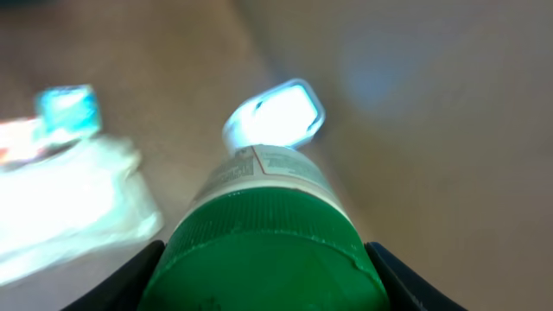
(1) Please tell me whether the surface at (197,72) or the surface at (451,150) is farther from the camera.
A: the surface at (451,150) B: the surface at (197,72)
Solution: B: the surface at (197,72)
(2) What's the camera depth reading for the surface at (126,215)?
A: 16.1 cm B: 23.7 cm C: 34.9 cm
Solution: C: 34.9 cm
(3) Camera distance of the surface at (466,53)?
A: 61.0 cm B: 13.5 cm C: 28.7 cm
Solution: C: 28.7 cm
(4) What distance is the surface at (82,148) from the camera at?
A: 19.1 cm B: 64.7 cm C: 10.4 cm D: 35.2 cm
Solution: D: 35.2 cm
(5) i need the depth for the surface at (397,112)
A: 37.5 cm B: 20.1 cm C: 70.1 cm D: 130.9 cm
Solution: A: 37.5 cm
